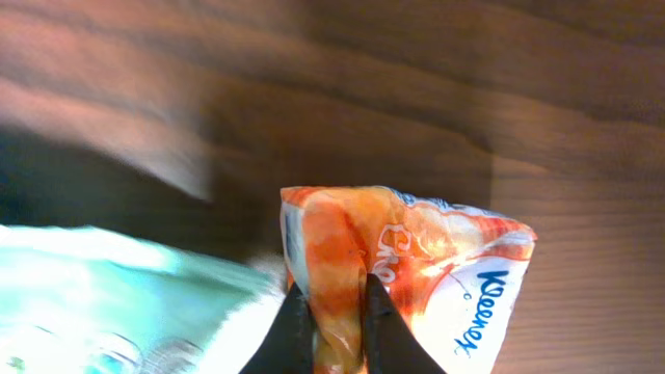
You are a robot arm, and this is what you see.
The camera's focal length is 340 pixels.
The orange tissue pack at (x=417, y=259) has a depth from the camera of 9.1 cm.
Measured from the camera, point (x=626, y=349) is 14.7 cm away.
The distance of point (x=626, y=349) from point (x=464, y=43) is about 15.2 cm.
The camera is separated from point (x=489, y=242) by 9.6 cm.
